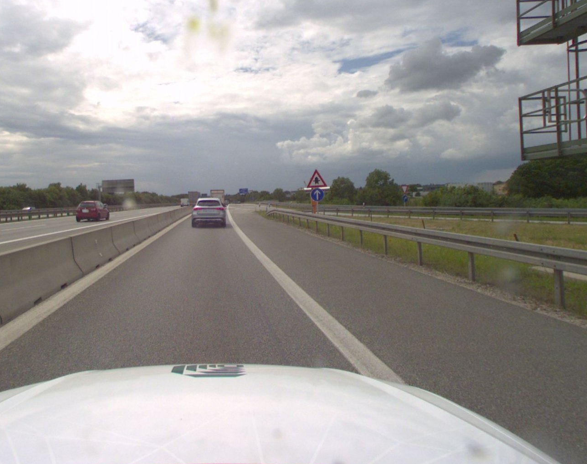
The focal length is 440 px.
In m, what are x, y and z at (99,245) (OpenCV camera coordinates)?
(-4.88, 0.37, 10.32)

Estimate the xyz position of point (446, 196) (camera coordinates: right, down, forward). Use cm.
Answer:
(1457, -364, 4843)

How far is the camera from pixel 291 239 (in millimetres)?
16746

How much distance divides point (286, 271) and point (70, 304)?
4520 mm

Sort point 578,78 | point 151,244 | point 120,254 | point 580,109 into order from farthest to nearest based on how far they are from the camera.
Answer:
point 151,244
point 120,254
point 580,109
point 578,78

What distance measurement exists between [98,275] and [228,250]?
513cm

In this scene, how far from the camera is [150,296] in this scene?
6733mm

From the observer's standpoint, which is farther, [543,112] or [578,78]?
[543,112]

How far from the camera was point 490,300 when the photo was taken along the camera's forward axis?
719 centimetres

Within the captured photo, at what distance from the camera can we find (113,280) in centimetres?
803

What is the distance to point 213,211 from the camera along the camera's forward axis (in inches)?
890

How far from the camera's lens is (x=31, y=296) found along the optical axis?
5.97 metres

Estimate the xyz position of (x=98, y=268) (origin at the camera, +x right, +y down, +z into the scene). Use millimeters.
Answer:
(-4380, 838, 9276)

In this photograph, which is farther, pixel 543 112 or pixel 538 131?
pixel 538 131

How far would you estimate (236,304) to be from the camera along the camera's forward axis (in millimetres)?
6480

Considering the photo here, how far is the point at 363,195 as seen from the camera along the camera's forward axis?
187 feet

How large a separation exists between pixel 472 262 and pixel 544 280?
198 centimetres

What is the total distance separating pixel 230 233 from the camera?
19.4 meters

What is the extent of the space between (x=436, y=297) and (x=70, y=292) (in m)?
5.72

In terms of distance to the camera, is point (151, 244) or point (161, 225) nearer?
point (151, 244)

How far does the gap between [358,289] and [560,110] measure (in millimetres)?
5685

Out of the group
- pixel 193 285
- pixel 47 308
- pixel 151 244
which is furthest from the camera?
pixel 151 244

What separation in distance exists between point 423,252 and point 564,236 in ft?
29.7
